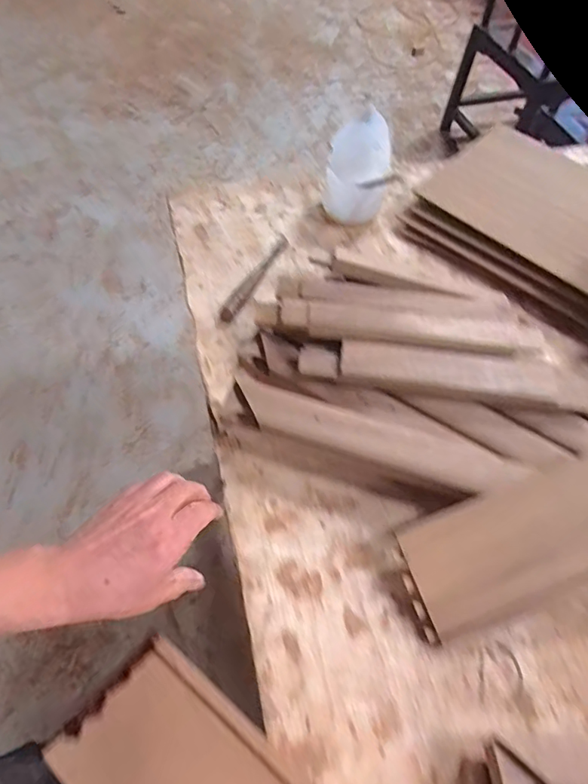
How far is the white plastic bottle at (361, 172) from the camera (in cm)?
76.0
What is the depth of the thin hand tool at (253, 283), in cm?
71.3
